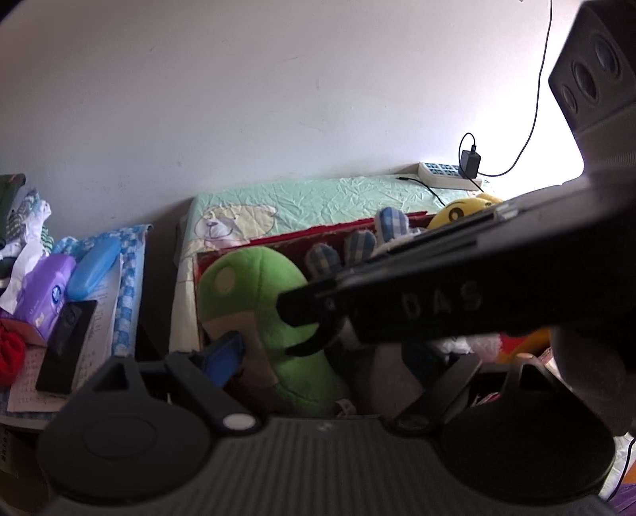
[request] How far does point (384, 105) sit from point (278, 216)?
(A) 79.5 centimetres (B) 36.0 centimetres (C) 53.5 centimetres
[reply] B
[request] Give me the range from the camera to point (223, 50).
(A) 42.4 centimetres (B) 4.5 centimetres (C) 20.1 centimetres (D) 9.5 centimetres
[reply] A
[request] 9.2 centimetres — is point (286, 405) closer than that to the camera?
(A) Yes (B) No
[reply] B
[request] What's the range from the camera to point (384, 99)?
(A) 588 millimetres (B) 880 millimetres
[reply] A
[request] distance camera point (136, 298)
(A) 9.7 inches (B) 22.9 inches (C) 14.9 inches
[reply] C
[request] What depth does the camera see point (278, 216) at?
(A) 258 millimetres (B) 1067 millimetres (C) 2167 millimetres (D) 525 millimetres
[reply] D
